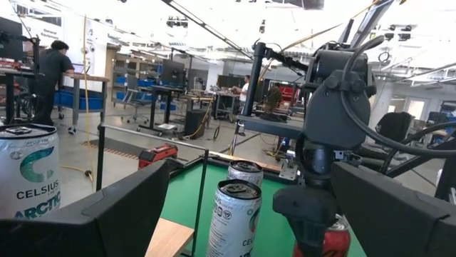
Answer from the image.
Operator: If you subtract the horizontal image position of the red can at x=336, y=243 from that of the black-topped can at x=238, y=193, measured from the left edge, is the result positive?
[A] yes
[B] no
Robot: B
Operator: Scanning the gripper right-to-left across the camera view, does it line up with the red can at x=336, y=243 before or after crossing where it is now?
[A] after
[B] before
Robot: B
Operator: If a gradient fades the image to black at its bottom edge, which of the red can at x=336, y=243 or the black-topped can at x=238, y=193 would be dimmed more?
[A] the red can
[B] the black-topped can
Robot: A
